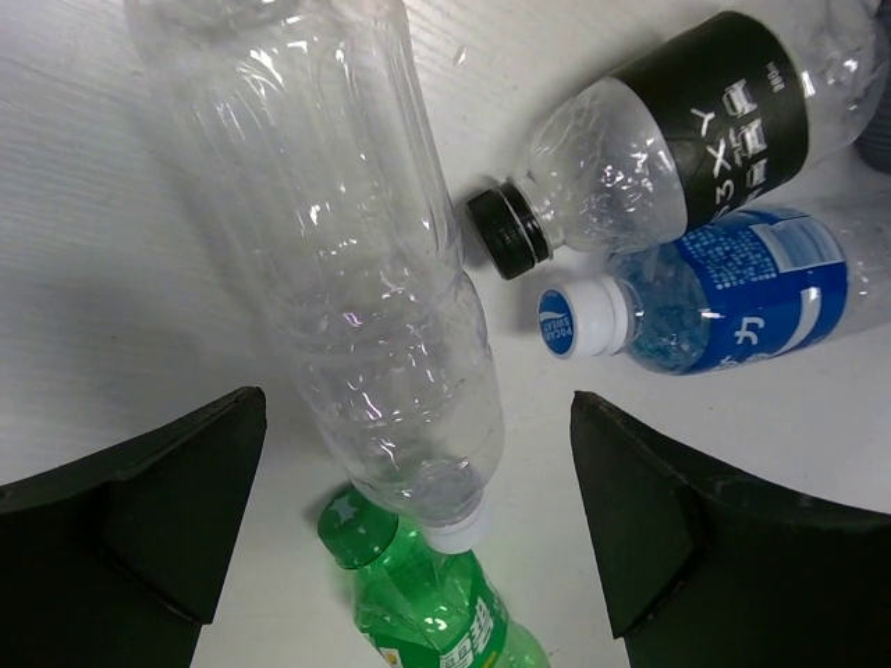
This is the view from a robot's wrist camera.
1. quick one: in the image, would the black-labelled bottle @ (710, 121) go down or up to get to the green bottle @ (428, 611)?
Down.
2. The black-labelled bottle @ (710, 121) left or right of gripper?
Right.
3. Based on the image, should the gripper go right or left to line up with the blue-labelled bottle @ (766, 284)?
Right.
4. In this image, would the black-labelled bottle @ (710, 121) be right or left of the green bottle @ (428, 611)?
Right.
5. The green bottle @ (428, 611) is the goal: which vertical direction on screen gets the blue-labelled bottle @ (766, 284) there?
Down.
